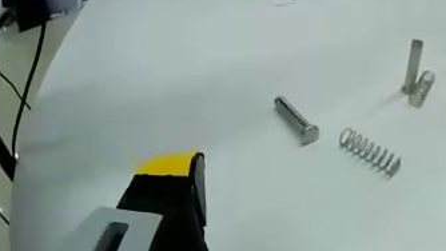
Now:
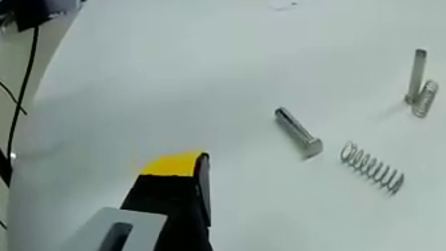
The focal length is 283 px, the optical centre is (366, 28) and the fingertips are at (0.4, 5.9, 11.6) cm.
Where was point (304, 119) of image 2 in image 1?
[302, 107]
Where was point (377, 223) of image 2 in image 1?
[374, 206]
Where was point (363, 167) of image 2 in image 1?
[362, 152]
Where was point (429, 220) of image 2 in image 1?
[426, 205]
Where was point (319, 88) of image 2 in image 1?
[318, 79]
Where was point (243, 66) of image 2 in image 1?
[244, 59]
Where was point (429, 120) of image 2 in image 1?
[425, 110]
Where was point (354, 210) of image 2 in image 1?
[352, 193]
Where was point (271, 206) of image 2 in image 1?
[270, 191]
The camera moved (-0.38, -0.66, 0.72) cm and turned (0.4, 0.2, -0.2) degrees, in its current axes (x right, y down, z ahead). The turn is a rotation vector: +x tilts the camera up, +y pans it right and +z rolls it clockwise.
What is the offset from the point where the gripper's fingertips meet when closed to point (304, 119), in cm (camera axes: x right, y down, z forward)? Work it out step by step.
In image 1: (302, 107)
Lens distortion: small
Corrected for the turn = (302, 107) rotated by (-0.4, -0.2, 0.2) degrees = (301, 109)
Disparity in y = 109 − 119 = -10 px
Pixels from centre = 109 − 28 = 81 px
Depth = (focal length × move down − pixels from centre × move ahead) ÷ disparity = (283 × (-0.66) − 81 × 0.72) ÷ (-10) = (-186.78 − 58.32) ÷ (-10) = -245.1 ÷ (-10) = 24.5 cm
Right of the camera ≈ -5.6 cm
Down from the camera ≈ 8.3 cm
From the fingertips = (right, down, depth) − fingertips = (-5.6, 8.3, 24.5) − (0.4, 5.9, 11.6) = (-6.0, 2.4, 12.9) cm
Is that point where the fingertips would close? no
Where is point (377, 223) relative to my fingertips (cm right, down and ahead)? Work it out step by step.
In image 1: (374, 206)
Lens distortion: too large to triangulate
Depth by eye ≈ 15.3 cm
Right of the camera ≈ 0.7 cm
Down from the camera ≈ 12.7 cm
From the fingertips = (right, down, depth) − fingertips = (0.7, 12.7, 15.3) − (0.4, 5.9, 11.6) = (0.3, 6.8, 3.7) cm
Is that point where the fingertips would close? no
